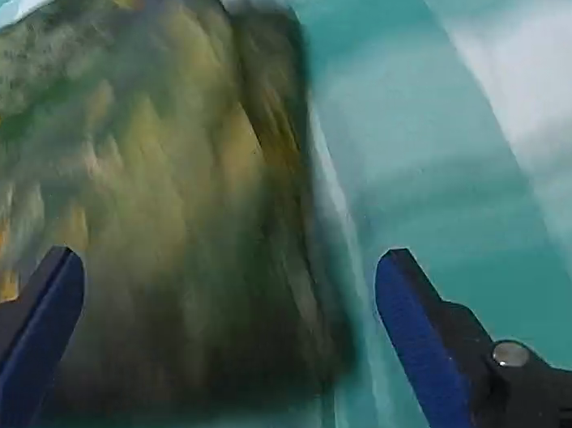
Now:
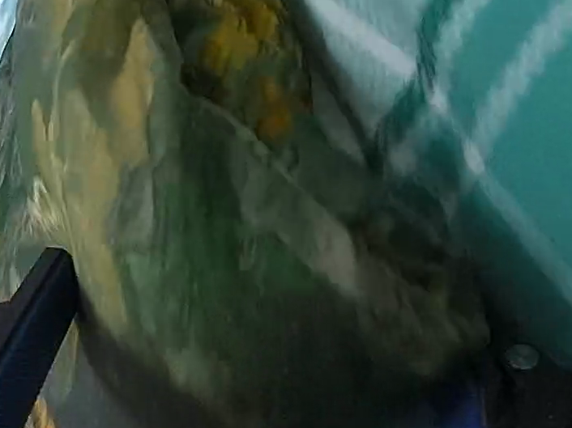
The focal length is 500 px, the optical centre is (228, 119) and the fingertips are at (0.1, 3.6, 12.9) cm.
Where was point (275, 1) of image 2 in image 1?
[296, 133]
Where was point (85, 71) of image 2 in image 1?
[209, 122]
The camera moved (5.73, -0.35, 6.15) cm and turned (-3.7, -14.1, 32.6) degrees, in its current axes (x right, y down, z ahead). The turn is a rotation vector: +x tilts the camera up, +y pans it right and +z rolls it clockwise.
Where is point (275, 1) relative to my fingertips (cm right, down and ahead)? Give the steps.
Match in image 1: (296, 133)
Lens distortion: small
Corrected for the turn = (296, 133) rotated by (3.7, 14.1, -32.6) degrees = (409, 25)
Shift in x = 409 - 275 = 134 px
Pixels from centre = 409 - 228 = 181 px
Depth = (focal length * move right - pixels from centre * move ahead) / shift = (500 * 5.73 - 181 * 6.15) / 134 = (2865 - 1113.15) / 134 = 1751.85 / 134 = 13.1 cm
Right of the camera = (x - centre x) * depth / focal length = (275 - 228) * 13.1 / 500 = 1.2 cm
Down from the camera = (y - centre y) * depth / focal length = (1 - 119) * 13.1 / 500 = -3.1 cm
Offset = (right, down, depth) - fingertips = (1.2, -3.1, 13.1) - (0.1, 3.6, 12.9) = (1.1, -6.7, 0.2) cm
Is that point where the fingertips would close? no
